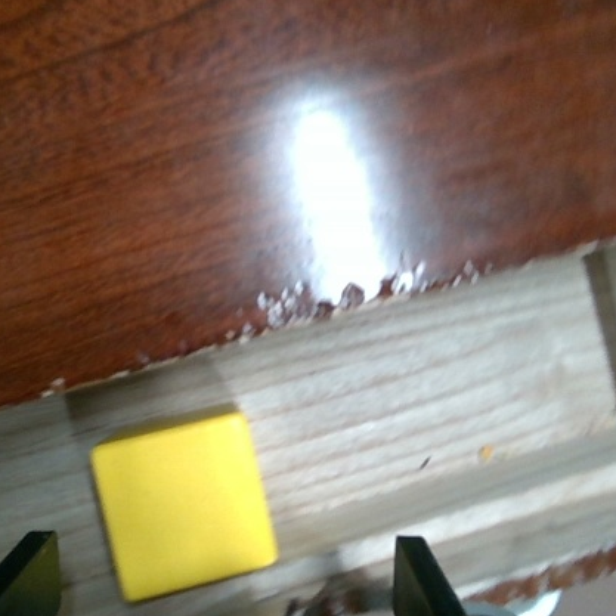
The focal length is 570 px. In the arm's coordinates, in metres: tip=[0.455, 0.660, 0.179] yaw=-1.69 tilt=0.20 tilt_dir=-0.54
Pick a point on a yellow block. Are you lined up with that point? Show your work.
Yellow block: pixel (180, 502)
Where the gripper would land: (230, 534)
Offset right in the image ≈ -0.015 m
Offset up in the image ≈ 0.010 m
Image right, in the arm's axes = (cos(yaw), sin(yaw)) = (cos(-1.69), sin(-1.69)) = (-0.119, -0.993)
Image up, in the arm's axes = (-sin(yaw), cos(yaw)) = (0.993, -0.119)
Move = offset right × image right + offset up × image up = -0.015 × (-0.119, -0.993) + 0.010 × (0.993, -0.119) = (0.012, 0.014) m
New position = tip + move = (0.455, 0.660) + (0.012, 0.014) = (0.467, 0.674) m
Distance to move = √(0.012² + 0.014²) = 0.018 m
Lined up (within 0.02 m)? 0.018 < 0.02, so yes
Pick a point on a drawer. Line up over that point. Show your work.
Drawer: pixel (458, 384)
Where the gripper would land: (230, 534)
Offset right in the image ≈ 0.097 m
Offset up in the image ≈ 0.045 m
Image right, in the arm's axes = (cos(yaw), sin(yaw)) = (cos(-1.69), sin(-1.69)) = (-0.119, -0.993)
Image up, in the arm's axes = (-sin(yaw), cos(yaw)) = (0.993, -0.119)
Move = offset right × image right + offset up × image up = 0.097 × (-0.119, -0.993) + 0.045 × (0.993, -0.119) = (0.033, -0.102) m
New position = tip + move = (0.455, 0.660) + (0.033, -0.102) = (0.488, 0.558) m
Distance to move = √(0.033² + (-0.102)²) = 0.107 m
Lined up before the move (within 0.02 m)? 0.107 ≥ 0.02, so no
